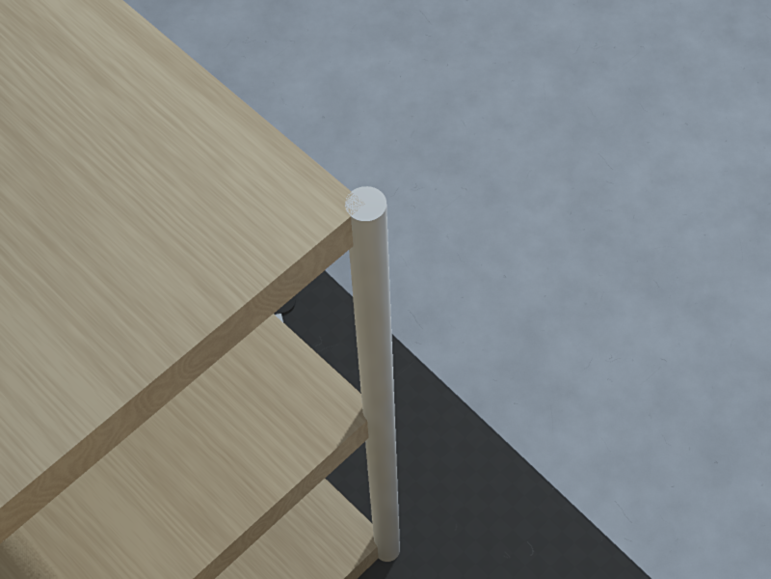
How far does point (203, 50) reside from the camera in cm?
172.2

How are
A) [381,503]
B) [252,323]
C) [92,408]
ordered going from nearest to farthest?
[92,408]
[252,323]
[381,503]

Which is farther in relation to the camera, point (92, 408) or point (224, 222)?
point (224, 222)

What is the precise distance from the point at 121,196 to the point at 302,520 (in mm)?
302

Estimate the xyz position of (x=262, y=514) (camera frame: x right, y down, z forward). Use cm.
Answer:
(-4.8, 8.8, 52.9)

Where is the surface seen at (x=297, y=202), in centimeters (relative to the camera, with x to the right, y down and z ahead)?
(-2.7, -2.7, 42.2)

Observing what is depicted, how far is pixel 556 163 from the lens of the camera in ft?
5.325

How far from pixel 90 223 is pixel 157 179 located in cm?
2.5

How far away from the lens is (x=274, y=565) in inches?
26.54

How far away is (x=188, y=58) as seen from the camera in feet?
1.482

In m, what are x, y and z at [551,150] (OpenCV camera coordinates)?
(0.200, -0.167, 1.633)

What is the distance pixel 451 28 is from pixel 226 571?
1.170m

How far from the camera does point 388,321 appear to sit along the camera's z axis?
48.0cm

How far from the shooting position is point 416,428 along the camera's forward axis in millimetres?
729

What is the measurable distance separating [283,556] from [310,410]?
0.499 feet

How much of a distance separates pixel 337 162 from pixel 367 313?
46.25 inches

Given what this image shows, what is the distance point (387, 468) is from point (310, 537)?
0.364 feet

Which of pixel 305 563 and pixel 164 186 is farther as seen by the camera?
pixel 305 563

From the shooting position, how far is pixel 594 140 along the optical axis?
1.639 metres

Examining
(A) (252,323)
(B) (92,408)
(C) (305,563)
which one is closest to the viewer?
(B) (92,408)

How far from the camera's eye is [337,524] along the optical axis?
684mm

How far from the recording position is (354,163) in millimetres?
1630
